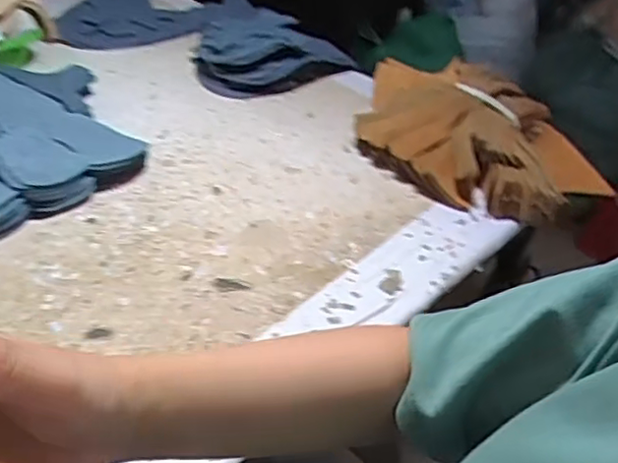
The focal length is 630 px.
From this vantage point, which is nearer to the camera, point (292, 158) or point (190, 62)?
point (292, 158)

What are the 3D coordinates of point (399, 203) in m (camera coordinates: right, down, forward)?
(0.083, -0.025, 0.630)

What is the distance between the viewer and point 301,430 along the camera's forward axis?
318 mm

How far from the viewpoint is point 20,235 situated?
49.3 cm

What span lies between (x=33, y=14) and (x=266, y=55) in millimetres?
299

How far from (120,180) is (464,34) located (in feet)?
5.879

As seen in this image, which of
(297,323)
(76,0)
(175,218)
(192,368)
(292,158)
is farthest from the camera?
(76,0)

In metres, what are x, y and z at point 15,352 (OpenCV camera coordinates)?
(-0.083, 0.034, 0.168)

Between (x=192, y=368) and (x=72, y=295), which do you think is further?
(x=72, y=295)

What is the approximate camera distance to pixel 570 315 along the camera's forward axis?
0.960 ft

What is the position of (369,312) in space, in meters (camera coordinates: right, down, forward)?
(0.046, 0.064, 0.510)

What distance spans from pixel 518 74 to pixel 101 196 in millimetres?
1978

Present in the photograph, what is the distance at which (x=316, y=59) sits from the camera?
787 mm

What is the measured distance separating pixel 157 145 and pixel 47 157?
0.386ft

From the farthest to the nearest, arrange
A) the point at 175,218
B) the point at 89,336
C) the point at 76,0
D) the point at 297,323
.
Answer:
the point at 76,0 > the point at 175,218 > the point at 297,323 > the point at 89,336

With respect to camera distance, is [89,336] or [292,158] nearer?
[89,336]

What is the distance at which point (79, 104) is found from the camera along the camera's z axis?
2.049 feet

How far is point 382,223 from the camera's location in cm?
60.4

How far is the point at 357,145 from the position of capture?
70.0cm

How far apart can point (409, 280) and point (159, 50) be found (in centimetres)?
47.2

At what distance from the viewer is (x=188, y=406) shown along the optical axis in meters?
0.260

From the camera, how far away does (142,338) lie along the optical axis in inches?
17.18

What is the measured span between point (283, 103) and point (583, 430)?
1.917ft
